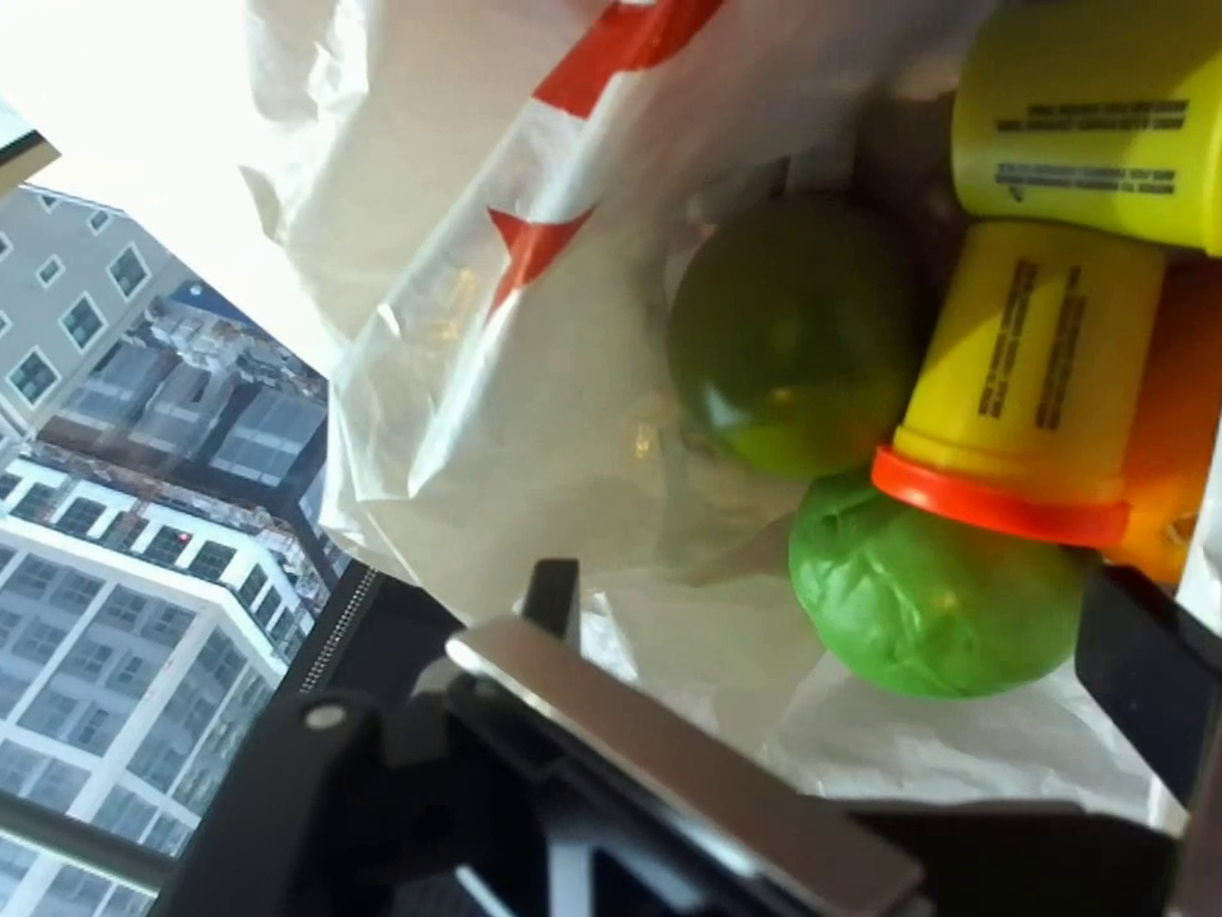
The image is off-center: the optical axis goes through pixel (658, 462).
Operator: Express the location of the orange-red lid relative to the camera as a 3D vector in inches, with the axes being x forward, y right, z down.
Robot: (7.0, 3.0, 0.4)
